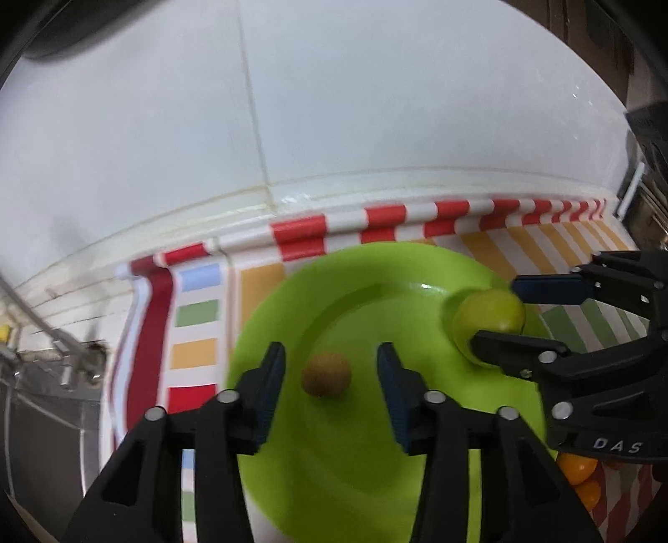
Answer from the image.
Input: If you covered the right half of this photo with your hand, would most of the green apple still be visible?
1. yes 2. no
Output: 2
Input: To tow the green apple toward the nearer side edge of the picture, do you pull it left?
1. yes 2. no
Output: 2
